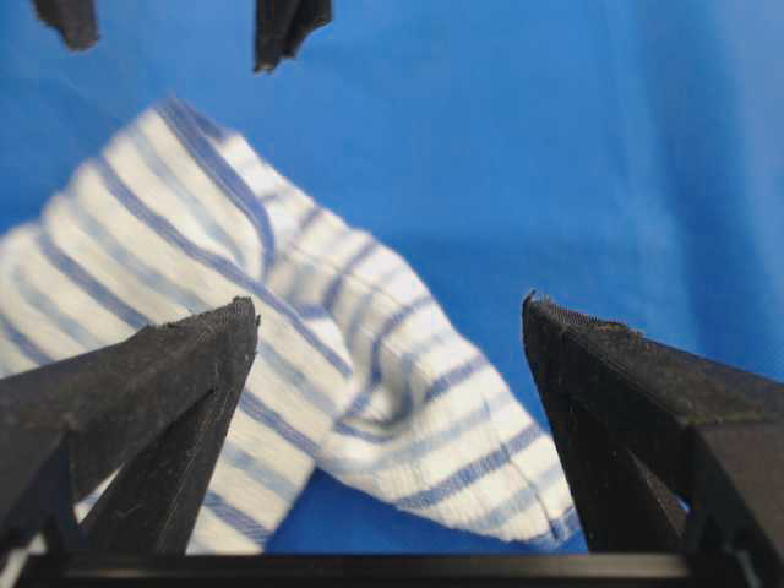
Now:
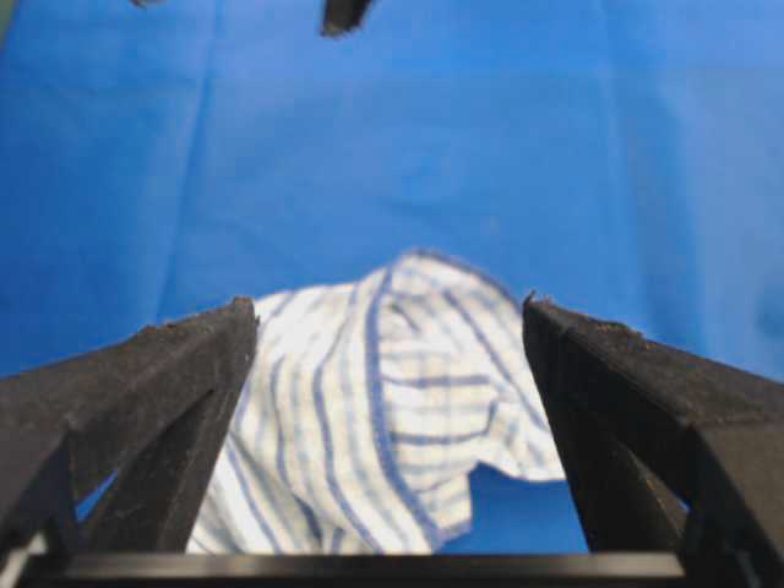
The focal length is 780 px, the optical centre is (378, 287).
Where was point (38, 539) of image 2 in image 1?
on the gripper
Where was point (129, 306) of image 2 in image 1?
out of view
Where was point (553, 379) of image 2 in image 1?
on the gripper
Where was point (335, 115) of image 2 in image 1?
out of view
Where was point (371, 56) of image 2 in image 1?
out of view
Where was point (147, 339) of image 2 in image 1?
on the gripper
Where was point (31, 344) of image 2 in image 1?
out of view
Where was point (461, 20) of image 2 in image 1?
out of view
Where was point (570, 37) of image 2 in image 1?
out of view
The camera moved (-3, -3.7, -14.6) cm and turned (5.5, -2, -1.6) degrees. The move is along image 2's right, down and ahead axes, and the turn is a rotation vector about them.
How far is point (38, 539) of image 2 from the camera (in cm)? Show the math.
Match in image 1: it moves with the camera, so can't triangulate
Depth ≈ 8.8 cm
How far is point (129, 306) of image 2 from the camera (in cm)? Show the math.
Match in image 1: out of view, so can't triangulate
Depth ≈ 43.8 cm
